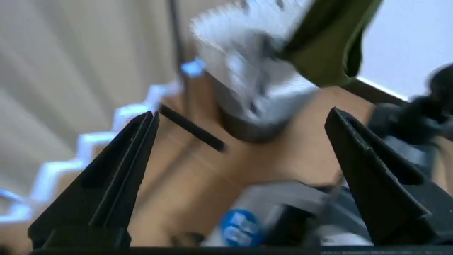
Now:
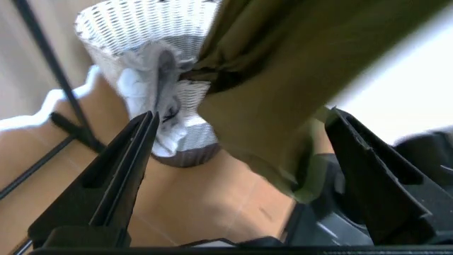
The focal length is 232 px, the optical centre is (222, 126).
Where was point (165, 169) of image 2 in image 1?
[245, 146]
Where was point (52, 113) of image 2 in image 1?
[160, 105]
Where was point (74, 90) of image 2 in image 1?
[174, 88]
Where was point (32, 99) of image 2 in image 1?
[149, 95]
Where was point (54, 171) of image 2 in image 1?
[165, 146]
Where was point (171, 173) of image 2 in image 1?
[249, 149]
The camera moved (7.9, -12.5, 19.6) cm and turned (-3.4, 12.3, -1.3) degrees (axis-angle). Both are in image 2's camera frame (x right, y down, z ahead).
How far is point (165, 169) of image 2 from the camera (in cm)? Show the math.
Match in image 1: (245, 146)
Lens distortion: small
Corrected for the turn = (245, 146) rotated by (3.4, -12.3, 1.3) degrees = (195, 132)
Shift in y = 132 − 169 = -37 px
Pixels from centre = 132 − 126 = 6 px
Depth = (focal length × move down − pixels from centre × move ahead) ÷ shift = (232 × (-12.5) − 6 × 19.6) ÷ (-37) = (-2900 − 117.6) ÷ (-37) = -3017.6 ÷ (-37) = 81.6 cm
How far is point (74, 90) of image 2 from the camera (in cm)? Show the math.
Match in image 1: (174, 88)
Lens distortion: small
Corrected for the turn = (174, 88) rotated by (3.4, -12.3, 1.3) degrees = (119, 69)
Shift in x = 119 − 74 = 45 px
Pixels from centre = 119 − 222 = -103 px
Depth = (focal length × move right − pixels from centre × move ahead) ÷ shift = (232 × 7.9 − (-103) × 19.6) ÷ 45 = (1832.8 − (-2018.8)) ÷ 45 = 3851.6 ÷ 45 = 85.6 cm
